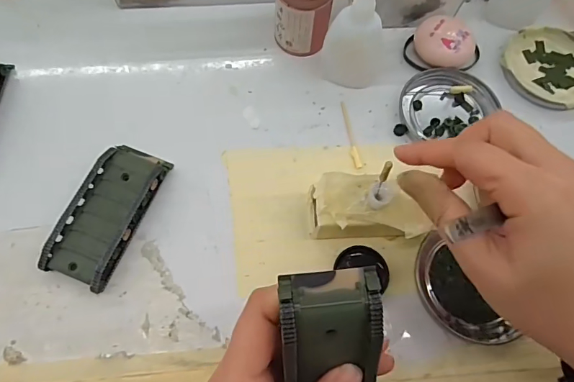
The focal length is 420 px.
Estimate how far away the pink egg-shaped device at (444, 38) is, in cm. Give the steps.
Edge pixels: (413, 42), (475, 41)
Real size ≈ 5.2 cm
Size in the image = sqrt((475 - 413)^2 + (42 - 41)^2) = 62 px
Distance = focal length * real size / size in the image = 420 * 5.2 / 62 = 35.2 cm
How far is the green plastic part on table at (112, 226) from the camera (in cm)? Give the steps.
Edge pixels: (139, 151), (68, 276)
Real size ≈ 9.8 cm
Size in the image = sqrt((139 - 68)^2 + (276 - 151)^2) = 144 px
Distance = focal length * real size / size in the image = 420 * 9.8 / 144 = 28.6 cm
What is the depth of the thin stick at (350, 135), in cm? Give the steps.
Edge pixels: (340, 101), (361, 168)
Real size ≈ 5.4 cm
Size in the image = sqrt((361 - 340)^2 + (168 - 101)^2) = 70 px
Distance = focal length * real size / size in the image = 420 * 5.4 / 70 = 32.4 cm
